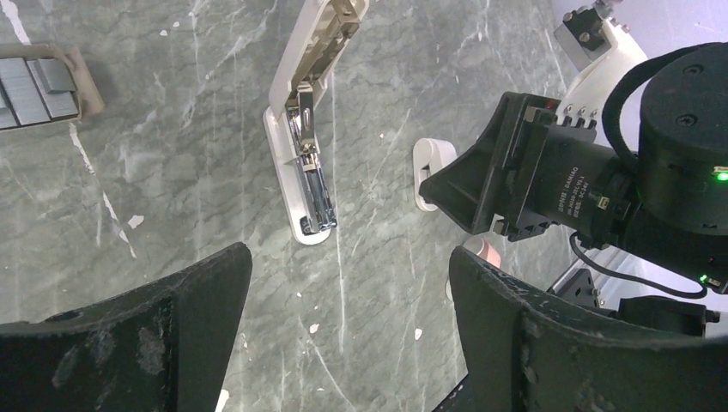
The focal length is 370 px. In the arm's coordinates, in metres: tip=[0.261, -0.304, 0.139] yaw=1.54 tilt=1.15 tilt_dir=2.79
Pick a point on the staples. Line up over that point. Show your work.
Staples: at (34, 86)
Going straight down, the gripper lands at: (245, 256)
Error right in the image ≈ -0.122 m
Error up in the image ≈ 0.086 m
Image right, in the arm's axes = (cos(yaw), sin(yaw)) = (cos(1.54), sin(1.54)) = (0.031, 1.000)
Image up, in the arm's axes = (-sin(yaw), cos(yaw)) = (-1.000, 0.031)
Move = error right · image right + error up · image up = -0.122 · (0.031, 1.000) + 0.086 · (-1.000, 0.031) = (-0.090, -0.119) m
New position = tip + move = (0.261, -0.304) + (-0.090, -0.119) = (0.171, -0.423) m
Distance to move = √((-0.090)² + (-0.119)²) = 0.149 m
Lined up already (within 0.02 m)? 0.149 ≥ 0.02, so no
